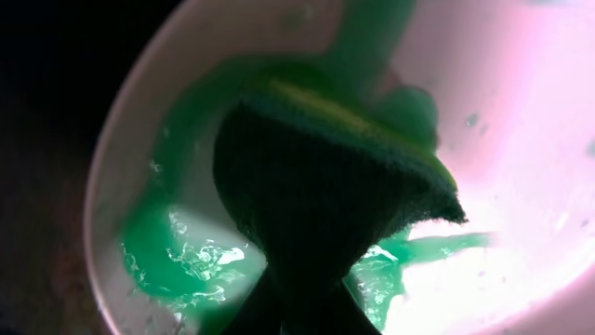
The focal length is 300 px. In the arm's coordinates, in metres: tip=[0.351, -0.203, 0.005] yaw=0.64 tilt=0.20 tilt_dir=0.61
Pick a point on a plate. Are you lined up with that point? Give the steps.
Plate: at (521, 112)
Spot straight below the gripper: (292, 258)
Error right in the picture ≈ 0.069 m
Error up in the picture ≈ 0.049 m
Picture right, in the arm's axes = (cos(yaw), sin(yaw)) = (cos(0.64), sin(0.64)) = (0.802, 0.597)
Picture up, in the arm's axes = (-sin(yaw), cos(yaw)) = (-0.597, 0.802)
Move = error right · picture right + error up · picture up = 0.069 · (0.802, 0.597) + 0.049 · (-0.597, 0.802) = (0.026, 0.080) m
Goal = tip + move = (0.351, -0.203) + (0.026, 0.080) = (0.377, -0.123) m
Distance to move = √(0.026² + 0.080²) = 0.084 m
Lined up (within 0.02 m)? 0.084 ≥ 0.02, so no
